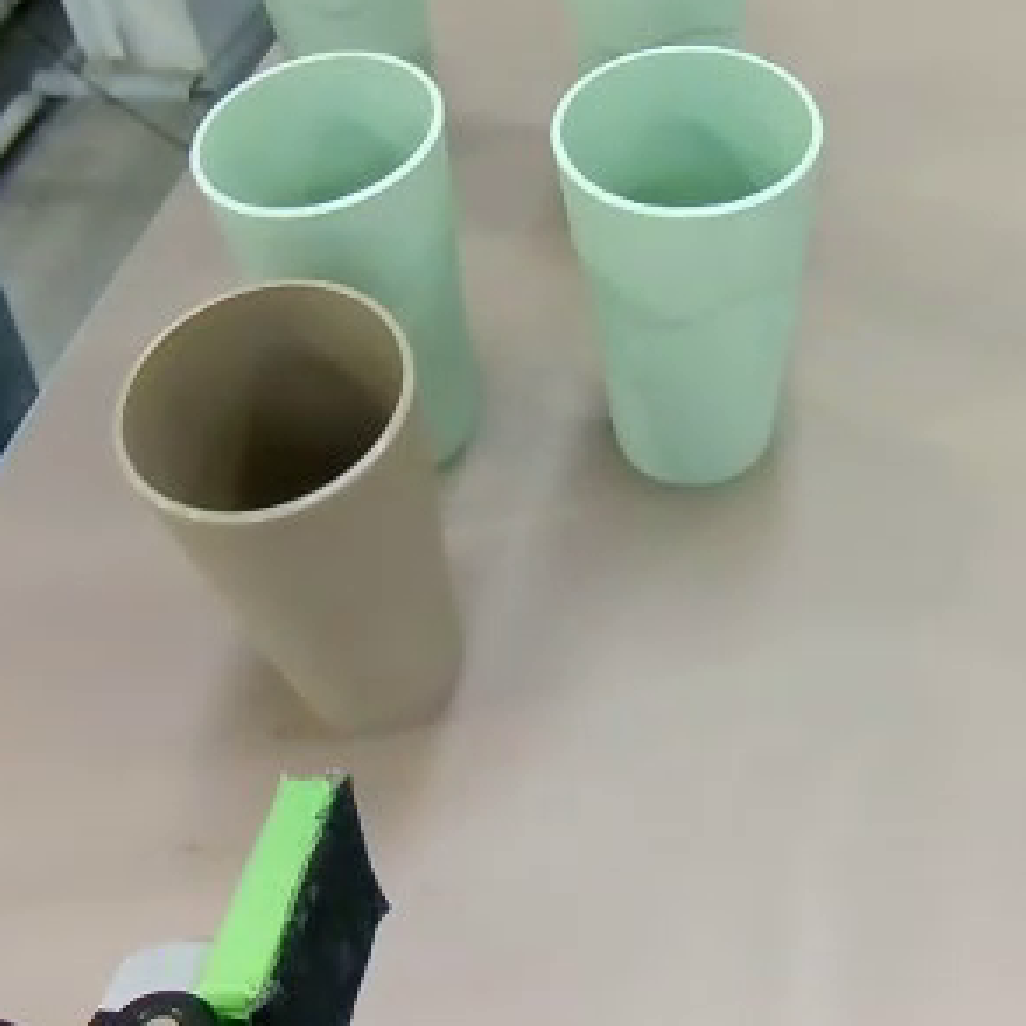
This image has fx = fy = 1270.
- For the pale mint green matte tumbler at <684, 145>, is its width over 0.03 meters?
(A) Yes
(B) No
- (A)
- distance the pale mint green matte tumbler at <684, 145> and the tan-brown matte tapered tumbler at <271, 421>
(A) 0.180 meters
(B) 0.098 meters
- (A)
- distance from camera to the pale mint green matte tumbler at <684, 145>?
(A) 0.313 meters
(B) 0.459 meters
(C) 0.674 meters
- (B)
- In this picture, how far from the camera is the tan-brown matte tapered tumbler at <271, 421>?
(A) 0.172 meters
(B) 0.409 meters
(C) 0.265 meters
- (B)
